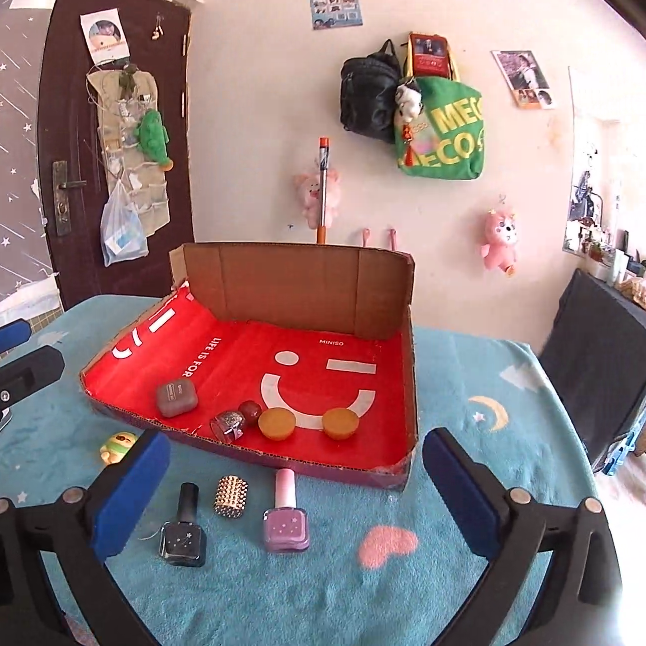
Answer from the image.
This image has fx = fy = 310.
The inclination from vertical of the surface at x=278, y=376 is 85°.
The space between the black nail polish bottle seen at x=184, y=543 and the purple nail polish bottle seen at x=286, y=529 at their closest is 45 mm.
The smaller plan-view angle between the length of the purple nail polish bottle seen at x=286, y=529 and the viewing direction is 7°.
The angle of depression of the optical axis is 28°.
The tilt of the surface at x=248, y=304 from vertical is 1°.
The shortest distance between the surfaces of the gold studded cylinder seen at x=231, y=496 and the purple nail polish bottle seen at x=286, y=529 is 19 mm.
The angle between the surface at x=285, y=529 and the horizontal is 6°.
